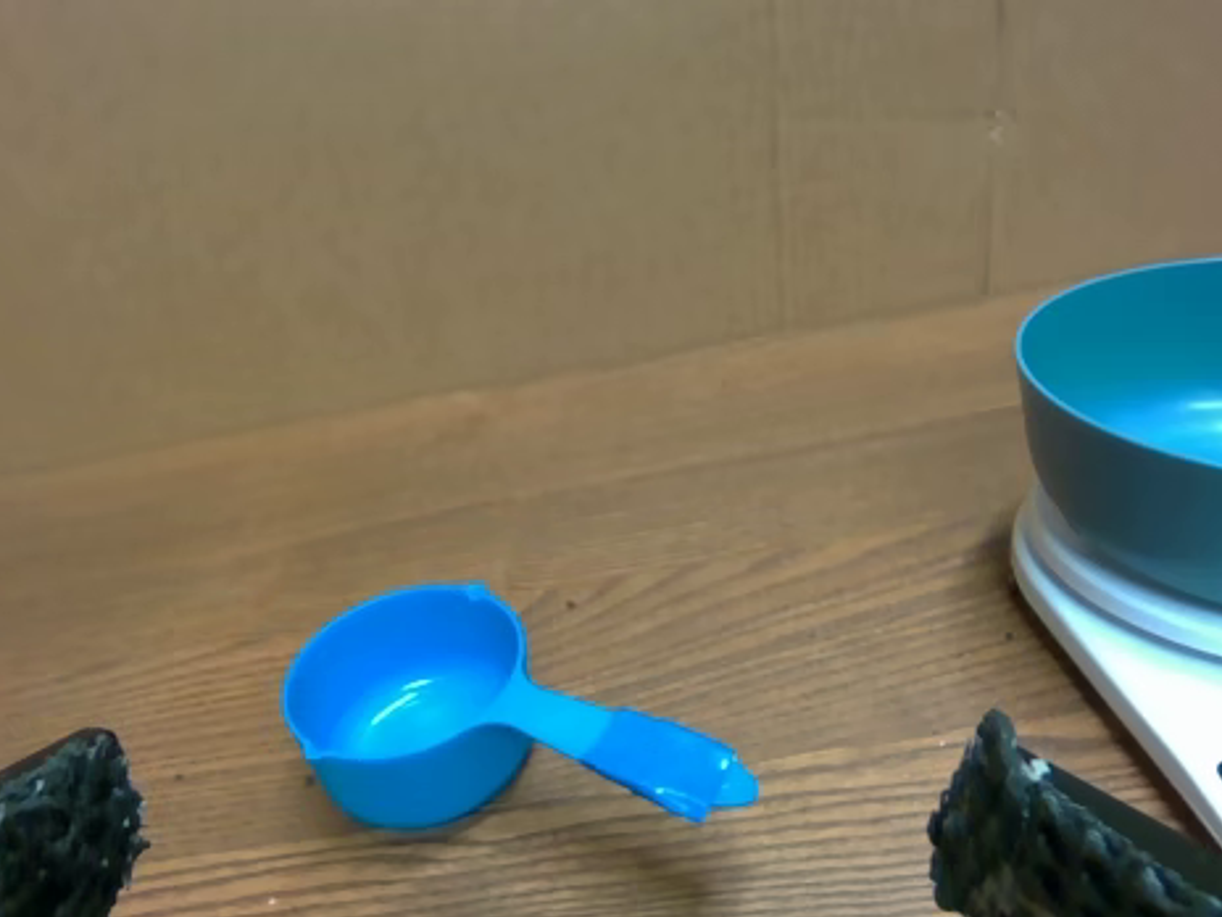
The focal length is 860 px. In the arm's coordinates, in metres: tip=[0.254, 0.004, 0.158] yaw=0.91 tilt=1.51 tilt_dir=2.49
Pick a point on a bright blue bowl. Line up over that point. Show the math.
Bright blue bowl: at (1204, 367)
Spot straight below the gripper: below the picture
Gap right in the picture ≈ 0.251 m
Gap up in the picture ≈ 0.254 m
Picture right, in the arm's axes = (cos(yaw), sin(yaw)) = (cos(0.91), sin(0.91)) = (0.614, 0.790)
Picture up, in the arm's axes = (-sin(yaw), cos(yaw)) = (-0.790, 0.614)
Move = gap right × picture right + gap up × picture up = 0.251 × (0.614, 0.790) + 0.254 × (-0.790, 0.614) = (-0.047, 0.354) m
New position = tip + move = (0.254, 0.004) + (-0.047, 0.354) = (0.207, 0.358) m
Distance to move = √((-0.047)² + 0.354²) = 0.357 m
Lined up already (within 0.02 m)? 0.357 ≥ 0.02, so no
